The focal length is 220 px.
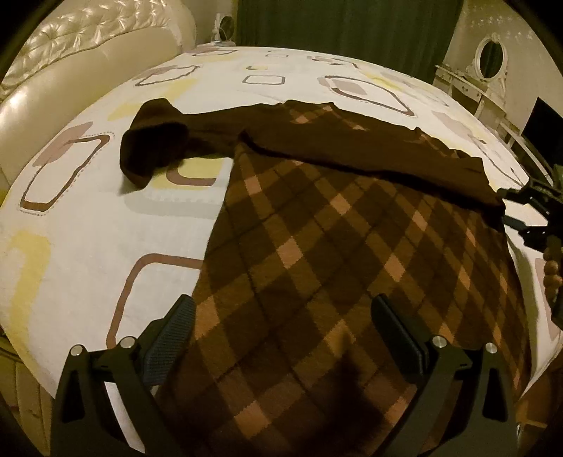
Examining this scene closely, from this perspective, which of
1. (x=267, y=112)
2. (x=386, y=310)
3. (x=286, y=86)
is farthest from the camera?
(x=286, y=86)

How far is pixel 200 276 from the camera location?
0.437 feet

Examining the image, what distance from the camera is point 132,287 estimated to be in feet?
0.45

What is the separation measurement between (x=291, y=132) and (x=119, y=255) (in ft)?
0.80

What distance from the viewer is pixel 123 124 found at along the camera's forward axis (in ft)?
1.00

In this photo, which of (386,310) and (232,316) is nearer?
(386,310)

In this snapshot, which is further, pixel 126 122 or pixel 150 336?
pixel 126 122

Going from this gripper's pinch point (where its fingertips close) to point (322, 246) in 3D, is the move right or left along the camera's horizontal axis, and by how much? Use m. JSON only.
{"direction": "right", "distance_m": 0.031}

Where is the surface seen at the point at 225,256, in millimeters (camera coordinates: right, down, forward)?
(-40, 14, 145)

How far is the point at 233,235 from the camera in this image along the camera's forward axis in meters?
0.16

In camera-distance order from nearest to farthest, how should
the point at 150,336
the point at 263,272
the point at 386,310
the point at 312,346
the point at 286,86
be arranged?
the point at 150,336 → the point at 386,310 → the point at 312,346 → the point at 263,272 → the point at 286,86

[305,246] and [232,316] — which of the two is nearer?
[232,316]

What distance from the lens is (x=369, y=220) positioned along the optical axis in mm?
184

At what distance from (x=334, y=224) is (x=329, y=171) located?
74 mm

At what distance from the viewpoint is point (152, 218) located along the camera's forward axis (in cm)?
17.9

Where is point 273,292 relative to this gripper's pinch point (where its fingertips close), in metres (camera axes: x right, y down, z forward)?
(-0.006, 0.002, 0.007)

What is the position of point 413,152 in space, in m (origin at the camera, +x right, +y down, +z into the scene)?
(0.200, -0.130, 0.270)

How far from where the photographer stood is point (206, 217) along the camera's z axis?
0.600 ft

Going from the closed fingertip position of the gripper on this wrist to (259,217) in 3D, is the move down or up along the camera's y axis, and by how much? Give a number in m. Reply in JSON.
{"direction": "up", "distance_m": 0.050}

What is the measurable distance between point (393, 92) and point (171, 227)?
0.74 m

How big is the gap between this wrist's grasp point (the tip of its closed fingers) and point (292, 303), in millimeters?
12

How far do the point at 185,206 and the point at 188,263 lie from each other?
6.2 centimetres

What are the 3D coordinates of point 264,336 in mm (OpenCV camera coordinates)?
(-12, 61, 120)

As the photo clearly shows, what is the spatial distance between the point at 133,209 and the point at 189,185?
6.7cm

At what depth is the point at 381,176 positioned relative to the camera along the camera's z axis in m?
0.22

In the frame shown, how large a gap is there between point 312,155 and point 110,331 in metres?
0.26

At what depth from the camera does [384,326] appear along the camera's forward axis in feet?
0.30
